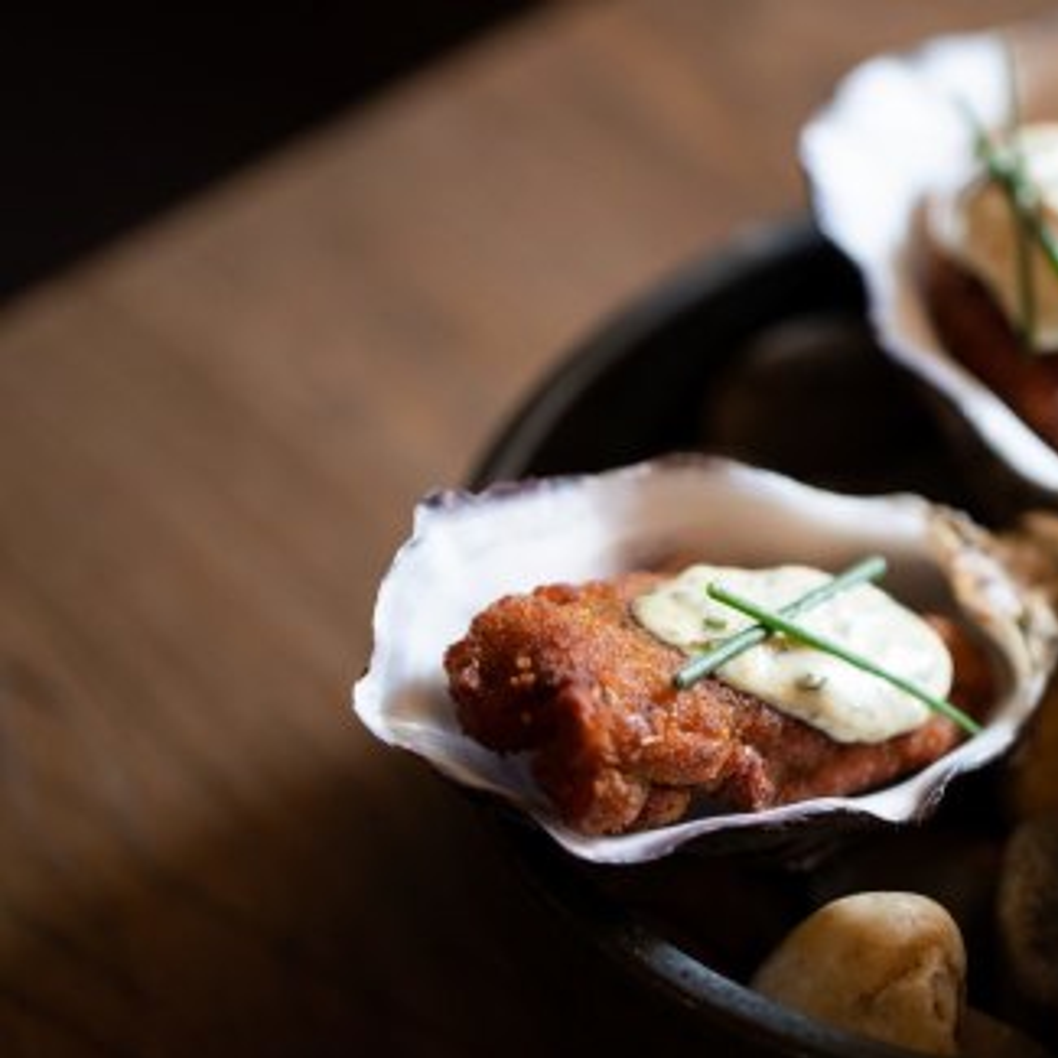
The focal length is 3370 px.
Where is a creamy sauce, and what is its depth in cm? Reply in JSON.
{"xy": [808, 665], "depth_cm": 44.6}
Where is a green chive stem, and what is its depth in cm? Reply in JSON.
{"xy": [838, 652], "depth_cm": 44.4}
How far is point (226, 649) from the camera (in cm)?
55.1
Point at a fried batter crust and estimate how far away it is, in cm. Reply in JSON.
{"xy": [652, 724], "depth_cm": 43.4}
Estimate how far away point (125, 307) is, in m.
0.607
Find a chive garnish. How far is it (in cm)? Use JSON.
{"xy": [1020, 232], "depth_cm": 49.5}
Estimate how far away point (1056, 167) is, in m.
0.504
